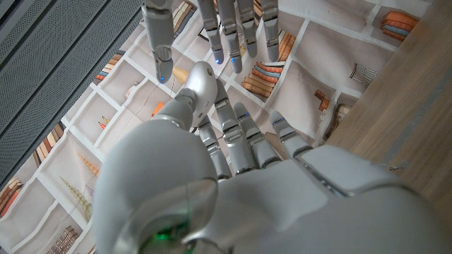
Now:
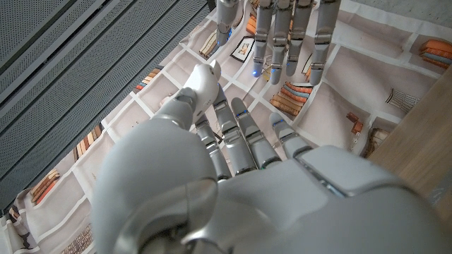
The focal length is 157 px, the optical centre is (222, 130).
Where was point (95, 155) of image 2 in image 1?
[61, 157]
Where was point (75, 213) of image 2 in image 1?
[48, 220]
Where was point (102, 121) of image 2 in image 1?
[62, 119]
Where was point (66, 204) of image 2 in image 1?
[35, 212]
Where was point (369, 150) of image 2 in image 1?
[334, 125]
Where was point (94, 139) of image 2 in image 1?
[57, 139]
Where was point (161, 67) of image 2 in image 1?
[122, 52]
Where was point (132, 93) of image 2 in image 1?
[92, 84]
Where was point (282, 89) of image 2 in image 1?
[253, 70]
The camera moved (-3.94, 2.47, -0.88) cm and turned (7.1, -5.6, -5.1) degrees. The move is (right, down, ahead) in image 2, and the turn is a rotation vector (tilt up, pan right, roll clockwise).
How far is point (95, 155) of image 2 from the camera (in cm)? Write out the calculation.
Match in image 1: (61, 157)
Lens distortion: small
With the camera's turn undone = (61, 157) rotated by (-7.1, 5.6, 5.1) degrees = (84, 161)
Shift in x = 84 - 95 = -11 px
Pixels from centre = 84 - 222 = -138 px
Depth = (focal length × move right - pixels from centre × move ahead) / shift = (157 × (-3.94) - (-138) × (-0.88)) / (-11) = (-618.58 - 121.44) / (-11) = -740.02 / (-11) = 67.3 cm
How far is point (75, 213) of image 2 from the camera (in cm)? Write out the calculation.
Match in image 1: (48, 220)
Lens distortion: small, but non-square pixels can throw off triangulation
Depth by eye ≈ 61.0 cm
